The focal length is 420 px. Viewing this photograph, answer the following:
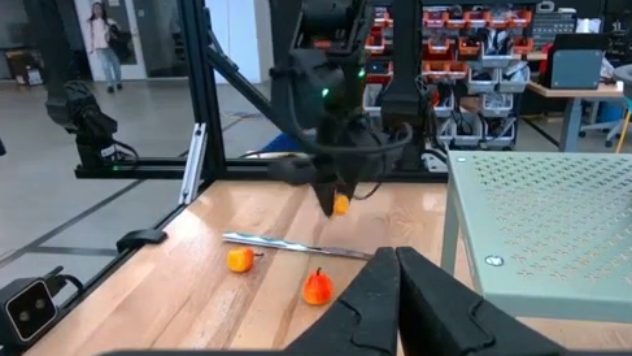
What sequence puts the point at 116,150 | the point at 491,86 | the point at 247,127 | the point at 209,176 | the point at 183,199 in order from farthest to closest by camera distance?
the point at 247,127, the point at 491,86, the point at 116,150, the point at 209,176, the point at 183,199

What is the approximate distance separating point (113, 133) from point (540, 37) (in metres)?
3.735

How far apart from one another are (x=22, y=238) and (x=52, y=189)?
798 mm

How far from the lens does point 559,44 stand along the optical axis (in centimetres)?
200.6

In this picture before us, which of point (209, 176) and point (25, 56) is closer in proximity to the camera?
point (209, 176)

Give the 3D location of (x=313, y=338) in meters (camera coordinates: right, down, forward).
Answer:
(0.000, 0.023, 0.060)

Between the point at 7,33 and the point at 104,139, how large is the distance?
17.031ft

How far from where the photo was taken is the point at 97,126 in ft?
2.705

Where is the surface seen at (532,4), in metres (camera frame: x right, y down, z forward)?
(1.090, -0.872, 2.050)

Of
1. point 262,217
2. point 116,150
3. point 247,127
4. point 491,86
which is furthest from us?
point 247,127

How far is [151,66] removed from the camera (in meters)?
4.930

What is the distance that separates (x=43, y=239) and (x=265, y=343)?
8.210ft

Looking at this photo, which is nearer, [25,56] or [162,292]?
[162,292]

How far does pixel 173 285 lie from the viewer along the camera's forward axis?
18.98 inches

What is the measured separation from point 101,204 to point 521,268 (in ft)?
10.053

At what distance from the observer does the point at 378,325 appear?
6.3 centimetres

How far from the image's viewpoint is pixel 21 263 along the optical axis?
7.163 ft

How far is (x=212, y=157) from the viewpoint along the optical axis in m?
0.783

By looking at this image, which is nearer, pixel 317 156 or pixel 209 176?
pixel 317 156

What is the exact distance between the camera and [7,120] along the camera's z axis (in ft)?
17.162

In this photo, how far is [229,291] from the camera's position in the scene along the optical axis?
0.464m

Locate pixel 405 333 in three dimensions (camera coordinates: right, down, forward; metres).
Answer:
(0.019, 0.032, 0.086)

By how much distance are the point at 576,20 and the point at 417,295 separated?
4963 mm
